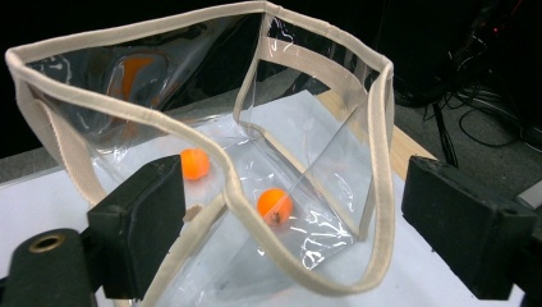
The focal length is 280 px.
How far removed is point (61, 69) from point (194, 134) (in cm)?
11.7

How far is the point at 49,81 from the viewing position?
164 mm

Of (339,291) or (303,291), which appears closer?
(339,291)

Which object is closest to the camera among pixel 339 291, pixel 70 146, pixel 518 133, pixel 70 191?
pixel 339 291

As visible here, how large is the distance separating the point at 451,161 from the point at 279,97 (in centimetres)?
110.2

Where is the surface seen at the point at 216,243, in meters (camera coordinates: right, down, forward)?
(-0.059, 0.099, 0.306)

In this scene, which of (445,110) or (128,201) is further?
(445,110)

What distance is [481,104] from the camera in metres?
1.494

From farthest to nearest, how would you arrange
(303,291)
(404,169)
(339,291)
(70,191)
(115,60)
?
(404,169) > (70,191) > (303,291) > (115,60) > (339,291)

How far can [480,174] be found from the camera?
3.907ft

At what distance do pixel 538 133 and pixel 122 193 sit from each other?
6.014ft

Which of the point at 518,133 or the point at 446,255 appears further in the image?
the point at 518,133

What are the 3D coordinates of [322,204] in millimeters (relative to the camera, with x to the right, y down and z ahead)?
(65, 61, 341)

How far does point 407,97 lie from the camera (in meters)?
1.476

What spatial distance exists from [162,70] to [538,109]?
1587 mm

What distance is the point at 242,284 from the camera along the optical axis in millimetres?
278

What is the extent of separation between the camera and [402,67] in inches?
56.79

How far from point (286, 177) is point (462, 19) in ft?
4.269

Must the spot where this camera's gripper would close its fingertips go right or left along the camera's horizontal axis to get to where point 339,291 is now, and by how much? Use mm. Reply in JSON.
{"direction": "right", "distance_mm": 21}

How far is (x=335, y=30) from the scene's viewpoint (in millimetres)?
256

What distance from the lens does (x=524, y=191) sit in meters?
1.101

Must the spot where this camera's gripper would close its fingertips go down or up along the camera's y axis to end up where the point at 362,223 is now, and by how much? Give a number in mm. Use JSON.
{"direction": "down", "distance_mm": 65}

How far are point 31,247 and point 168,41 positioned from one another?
22.8cm

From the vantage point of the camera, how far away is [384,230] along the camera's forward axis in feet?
0.479

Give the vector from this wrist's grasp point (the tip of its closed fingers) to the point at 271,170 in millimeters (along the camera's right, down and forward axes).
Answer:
(-7, 14, 264)

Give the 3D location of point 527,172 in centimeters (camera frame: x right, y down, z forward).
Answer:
(112.2, 7.9, 120.1)

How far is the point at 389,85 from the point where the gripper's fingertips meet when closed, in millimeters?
113
